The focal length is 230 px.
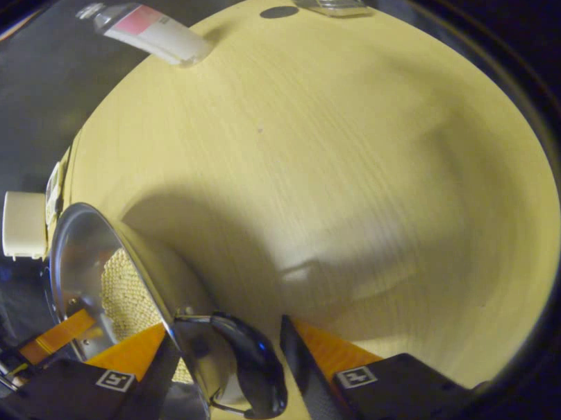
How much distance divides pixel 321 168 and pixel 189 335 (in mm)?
142

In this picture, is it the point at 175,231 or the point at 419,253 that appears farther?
the point at 175,231

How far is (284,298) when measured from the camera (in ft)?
0.48

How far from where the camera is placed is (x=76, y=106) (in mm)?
276

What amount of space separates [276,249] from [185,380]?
0.641 feet

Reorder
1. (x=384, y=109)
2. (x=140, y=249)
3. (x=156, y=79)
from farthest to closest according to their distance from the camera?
(x=156, y=79)
(x=384, y=109)
(x=140, y=249)

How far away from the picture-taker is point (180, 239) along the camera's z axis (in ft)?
0.61

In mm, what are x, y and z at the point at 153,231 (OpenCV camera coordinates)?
(-128, 24, 199)

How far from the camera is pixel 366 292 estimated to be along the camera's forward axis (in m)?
0.13

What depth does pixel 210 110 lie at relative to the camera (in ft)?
0.63

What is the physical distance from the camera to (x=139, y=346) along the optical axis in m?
0.07

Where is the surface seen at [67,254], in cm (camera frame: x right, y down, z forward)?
(-26.8, 5.9, 18.1)

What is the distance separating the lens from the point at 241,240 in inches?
6.48

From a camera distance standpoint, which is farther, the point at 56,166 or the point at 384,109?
the point at 56,166

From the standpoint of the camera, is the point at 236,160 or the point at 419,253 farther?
the point at 236,160

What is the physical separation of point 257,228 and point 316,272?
2.18 inches

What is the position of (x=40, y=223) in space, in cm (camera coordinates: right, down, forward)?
(-72.8, 2.4, 38.0)

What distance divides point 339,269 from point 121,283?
25.2 centimetres

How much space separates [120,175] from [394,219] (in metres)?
0.31

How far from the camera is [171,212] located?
7.58 inches

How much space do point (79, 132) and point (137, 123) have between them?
1.046 ft

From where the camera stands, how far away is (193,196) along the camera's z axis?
0.18 meters

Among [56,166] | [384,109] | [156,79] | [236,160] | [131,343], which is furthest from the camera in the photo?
[56,166]
